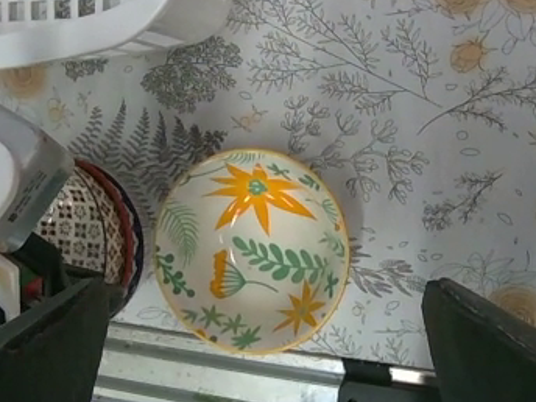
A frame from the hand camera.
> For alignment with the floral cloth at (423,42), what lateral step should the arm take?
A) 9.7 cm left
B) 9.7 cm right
B
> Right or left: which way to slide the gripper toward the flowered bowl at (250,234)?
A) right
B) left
B
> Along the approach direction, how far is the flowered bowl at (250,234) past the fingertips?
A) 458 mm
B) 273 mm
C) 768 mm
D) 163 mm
D
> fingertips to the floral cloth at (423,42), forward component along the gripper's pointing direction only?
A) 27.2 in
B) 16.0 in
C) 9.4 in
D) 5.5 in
C
